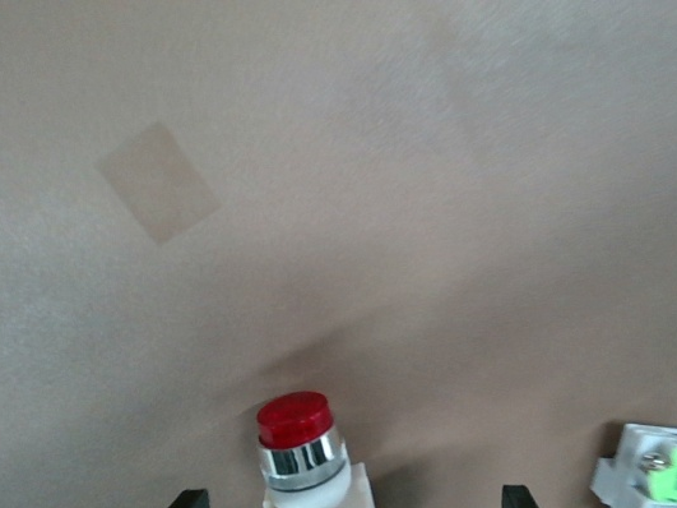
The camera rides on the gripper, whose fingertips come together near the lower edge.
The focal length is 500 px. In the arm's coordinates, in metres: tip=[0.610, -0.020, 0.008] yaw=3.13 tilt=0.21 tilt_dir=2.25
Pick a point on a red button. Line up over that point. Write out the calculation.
Red button: at (291, 420)
Spot straight below the gripper: (359, 498)
Error right in the picture ~ -0.020 m
Error up in the picture ~ 0.033 m
Picture right, in the arm's axes = (cos(yaw), sin(yaw)) = (cos(3.13), sin(3.13)) = (-1.000, 0.012)
Picture up, in the arm's axes = (-sin(yaw), cos(yaw)) = (-0.012, -1.000)
Move = error right * picture right + error up * picture up = -0.020 * (-1.000, 0.012) + 0.033 * (-0.012, -1.000) = (0.020, -0.033) m
New position = tip + move = (0.610, -0.020) + (0.020, -0.033) = (0.630, -0.053) m
Length of the move = sqrt(0.020**2 + (-0.033)**2) = 0.039 m
Lined up already (within 0.02 m)? 0.039 >= 0.02, so no
